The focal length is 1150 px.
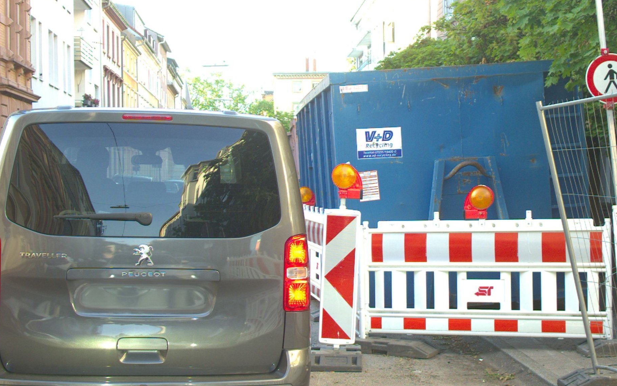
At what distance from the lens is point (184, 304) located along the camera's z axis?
588cm

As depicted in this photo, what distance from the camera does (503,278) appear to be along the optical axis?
11475 mm

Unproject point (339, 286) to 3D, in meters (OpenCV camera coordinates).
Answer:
(0.25, 0.76, 9.37)

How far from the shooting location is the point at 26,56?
35015 mm

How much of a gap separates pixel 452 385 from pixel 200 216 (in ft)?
12.1

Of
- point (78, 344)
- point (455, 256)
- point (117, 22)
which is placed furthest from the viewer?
point (117, 22)

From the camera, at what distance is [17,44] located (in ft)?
110

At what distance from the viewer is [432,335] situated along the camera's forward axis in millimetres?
12081

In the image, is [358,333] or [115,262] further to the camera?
[358,333]

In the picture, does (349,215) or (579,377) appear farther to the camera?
(349,215)

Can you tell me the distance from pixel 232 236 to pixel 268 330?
20.2 inches

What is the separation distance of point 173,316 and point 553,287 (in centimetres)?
643

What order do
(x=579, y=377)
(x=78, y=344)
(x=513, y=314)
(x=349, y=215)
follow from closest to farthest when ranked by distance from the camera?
(x=78, y=344), (x=579, y=377), (x=349, y=215), (x=513, y=314)

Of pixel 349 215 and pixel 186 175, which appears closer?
pixel 186 175

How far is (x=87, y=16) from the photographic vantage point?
175ft

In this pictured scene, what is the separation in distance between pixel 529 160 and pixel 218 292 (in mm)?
6205

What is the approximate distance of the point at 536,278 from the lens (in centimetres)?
1146

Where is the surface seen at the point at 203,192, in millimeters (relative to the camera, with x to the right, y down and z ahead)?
(-539, -2, 5918)

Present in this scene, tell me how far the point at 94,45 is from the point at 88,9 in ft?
12.6

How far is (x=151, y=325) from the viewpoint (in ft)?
19.1

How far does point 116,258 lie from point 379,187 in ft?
19.1

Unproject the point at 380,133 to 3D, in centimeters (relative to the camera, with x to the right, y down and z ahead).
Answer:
(71, -58, 1134)

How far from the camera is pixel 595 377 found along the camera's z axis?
792 cm
